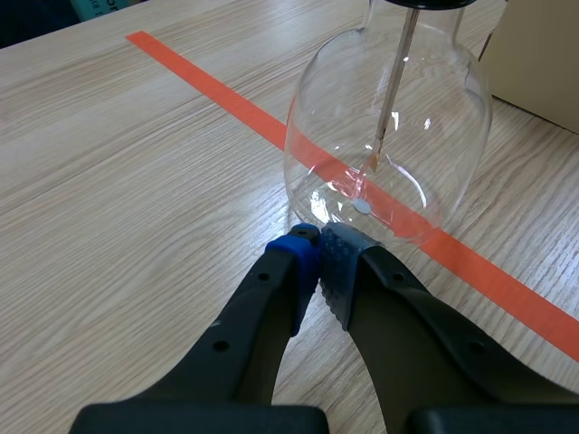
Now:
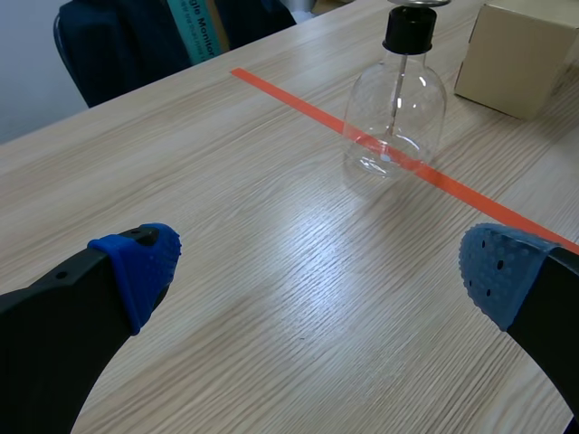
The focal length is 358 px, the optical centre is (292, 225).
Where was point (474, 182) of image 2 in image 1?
[523, 267]
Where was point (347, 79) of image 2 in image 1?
[306, 54]
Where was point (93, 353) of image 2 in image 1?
on the gripper
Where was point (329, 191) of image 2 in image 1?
hidden
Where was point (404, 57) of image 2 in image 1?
[412, 18]
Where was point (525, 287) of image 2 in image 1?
on the gripper
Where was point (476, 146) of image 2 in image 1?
[516, 186]
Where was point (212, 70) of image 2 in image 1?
[99, 34]
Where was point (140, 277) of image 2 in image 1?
on the gripper
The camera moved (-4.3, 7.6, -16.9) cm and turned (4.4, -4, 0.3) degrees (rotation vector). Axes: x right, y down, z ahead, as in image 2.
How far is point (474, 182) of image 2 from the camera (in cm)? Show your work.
Match in image 1: (523, 267)
Lens distortion: small
Corrected for the turn = (523, 267) rotated by (-4.4, 4, -0.3) degrees = (564, 297)
Disparity in y = 297 - 182 = 115 px
Pixels from centre = 297 - 225 = 72 px
Depth = (focal length * move down - pixels from centre * move ahead) / disparity = (358 * 7.6 - 72 * (-16.9)) / 115 = (2720.8 - (-1216.8)) / 115 = 3937.6 / 115 = 34.2 cm
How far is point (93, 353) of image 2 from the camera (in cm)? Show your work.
Match in image 1: it moves with the camera, so can't triangulate
Depth ~ 7.6 cm
